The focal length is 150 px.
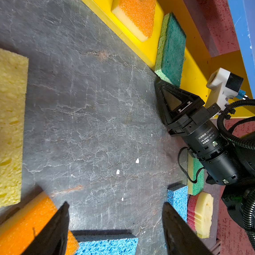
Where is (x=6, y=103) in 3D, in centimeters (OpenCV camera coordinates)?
(-10.0, -1.9, 11.5)

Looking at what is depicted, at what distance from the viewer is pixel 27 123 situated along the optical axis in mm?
140

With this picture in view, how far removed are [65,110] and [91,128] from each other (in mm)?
42

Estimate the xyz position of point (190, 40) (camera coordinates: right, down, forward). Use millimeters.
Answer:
(160, -208, 398)

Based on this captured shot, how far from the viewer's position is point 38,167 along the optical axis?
0.148 meters

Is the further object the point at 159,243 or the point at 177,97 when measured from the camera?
the point at 159,243

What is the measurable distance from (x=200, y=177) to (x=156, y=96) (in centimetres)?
27.3

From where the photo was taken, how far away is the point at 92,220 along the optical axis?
0.648ft

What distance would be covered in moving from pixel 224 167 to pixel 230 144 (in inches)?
1.43

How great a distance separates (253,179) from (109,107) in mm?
245

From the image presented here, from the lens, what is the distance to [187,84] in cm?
39.0

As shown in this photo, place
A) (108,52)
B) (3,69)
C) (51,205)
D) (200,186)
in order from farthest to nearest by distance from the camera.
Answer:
1. (200,186)
2. (108,52)
3. (51,205)
4. (3,69)

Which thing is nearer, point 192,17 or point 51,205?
point 51,205

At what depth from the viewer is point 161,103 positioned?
29.1 cm

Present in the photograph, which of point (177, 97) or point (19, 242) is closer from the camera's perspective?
point (19, 242)

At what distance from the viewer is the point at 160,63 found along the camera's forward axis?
272 millimetres

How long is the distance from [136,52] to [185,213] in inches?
14.25

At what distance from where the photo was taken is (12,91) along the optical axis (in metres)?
0.118

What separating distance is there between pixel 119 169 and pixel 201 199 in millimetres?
304

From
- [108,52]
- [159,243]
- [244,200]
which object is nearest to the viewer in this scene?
[108,52]

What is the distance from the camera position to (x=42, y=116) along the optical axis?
0.150m

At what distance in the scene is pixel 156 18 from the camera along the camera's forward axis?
28.1 centimetres

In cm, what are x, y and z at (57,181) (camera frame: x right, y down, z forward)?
(-7.9, 5.7, 16.3)
